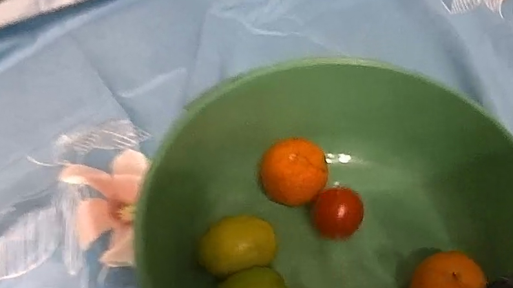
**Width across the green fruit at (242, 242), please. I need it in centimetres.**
Approx. 3.0 centimetres.

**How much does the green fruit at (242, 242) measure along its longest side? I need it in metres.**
Approx. 0.044 metres.

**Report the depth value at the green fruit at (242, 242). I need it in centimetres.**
Approx. 21.2 centimetres.

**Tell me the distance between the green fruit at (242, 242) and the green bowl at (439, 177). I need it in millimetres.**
Approx. 138 millimetres.

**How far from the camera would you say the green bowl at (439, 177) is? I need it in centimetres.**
Approx. 24.4 centimetres.

